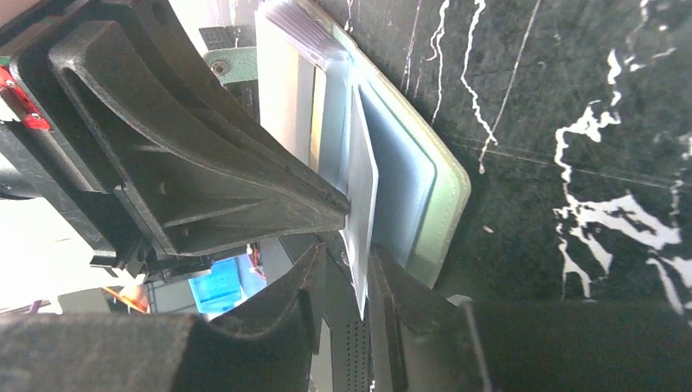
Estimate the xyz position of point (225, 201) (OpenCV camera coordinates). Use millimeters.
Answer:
(-51, 2, 160)

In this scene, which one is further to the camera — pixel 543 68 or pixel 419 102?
pixel 419 102

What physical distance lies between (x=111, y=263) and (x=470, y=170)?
0.143 meters

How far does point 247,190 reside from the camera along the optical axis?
0.522 ft

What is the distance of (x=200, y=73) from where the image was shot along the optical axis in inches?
5.84

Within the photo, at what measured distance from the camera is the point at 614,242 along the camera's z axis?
0.075 m

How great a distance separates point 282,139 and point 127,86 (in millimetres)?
97

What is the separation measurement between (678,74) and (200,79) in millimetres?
144

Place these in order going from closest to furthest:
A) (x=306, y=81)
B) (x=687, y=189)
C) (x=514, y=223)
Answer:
1. (x=687, y=189)
2. (x=514, y=223)
3. (x=306, y=81)

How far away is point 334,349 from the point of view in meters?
0.211

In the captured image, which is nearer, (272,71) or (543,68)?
(543,68)

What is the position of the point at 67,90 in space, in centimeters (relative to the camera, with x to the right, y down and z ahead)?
(-8.0, -3.0, 10.8)

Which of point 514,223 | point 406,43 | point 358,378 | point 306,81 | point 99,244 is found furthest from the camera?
point 358,378

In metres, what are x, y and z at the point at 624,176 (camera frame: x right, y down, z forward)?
(0.053, -0.004, 0.070)

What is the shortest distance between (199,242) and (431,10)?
0.446 feet

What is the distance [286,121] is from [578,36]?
0.146 m

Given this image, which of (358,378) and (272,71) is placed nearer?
(272,71)

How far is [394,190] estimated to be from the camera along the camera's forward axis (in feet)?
0.460

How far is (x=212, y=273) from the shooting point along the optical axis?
979 mm

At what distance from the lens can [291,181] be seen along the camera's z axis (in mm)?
159

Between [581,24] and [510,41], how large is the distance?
0.67 inches

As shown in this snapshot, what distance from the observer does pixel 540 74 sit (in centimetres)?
8.2

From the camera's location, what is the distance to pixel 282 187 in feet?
0.508
